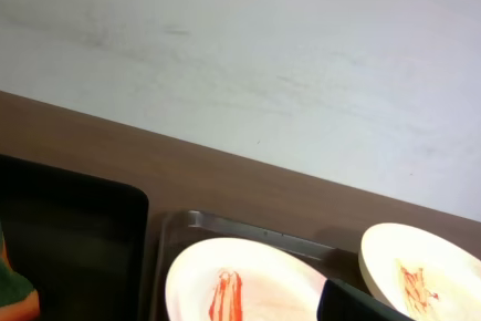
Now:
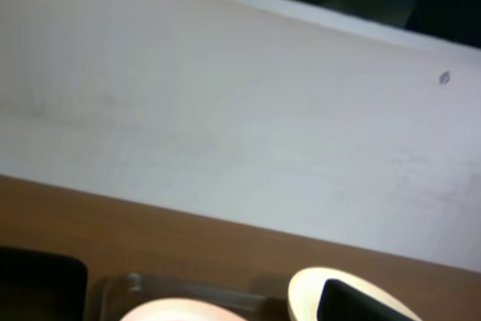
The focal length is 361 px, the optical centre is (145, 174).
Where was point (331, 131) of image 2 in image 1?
[426, 75]
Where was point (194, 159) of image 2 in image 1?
[261, 101]
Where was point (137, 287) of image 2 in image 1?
[197, 224]
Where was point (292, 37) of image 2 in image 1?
out of view
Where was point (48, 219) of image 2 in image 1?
[105, 153]
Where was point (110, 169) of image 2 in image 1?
[169, 108]
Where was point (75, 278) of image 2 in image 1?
[135, 208]
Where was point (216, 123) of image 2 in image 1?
[290, 61]
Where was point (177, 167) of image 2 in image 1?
[242, 109]
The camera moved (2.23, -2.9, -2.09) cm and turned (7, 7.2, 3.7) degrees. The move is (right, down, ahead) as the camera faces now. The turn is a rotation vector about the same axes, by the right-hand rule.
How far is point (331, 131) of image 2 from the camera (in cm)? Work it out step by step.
Same point in image 1: (426, 75)
Lens distortion: too large to triangulate
Depth by eye ≈ 62.0 cm
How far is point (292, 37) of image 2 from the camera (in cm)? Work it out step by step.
Same point in image 1: out of view, so can't triangulate
Depth by eye ≈ 56.4 cm
